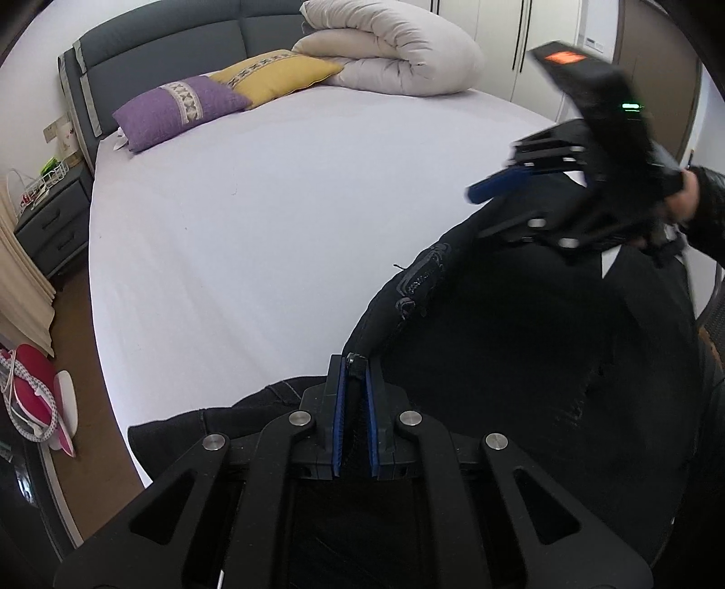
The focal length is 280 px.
So how far away from us is the surface at (250,349) in this picture, in centimetres?
24.6 cm.
The surface at (323,346) and the surface at (217,333): distance, in centimetres?
10.7 cm.
If you measured from the camera, would the surface at (245,224) or the surface at (217,333) be closer?
The surface at (217,333).
Looking at this photo, what's the depth of the surface at (323,346), in centimetres?
25.4 cm.
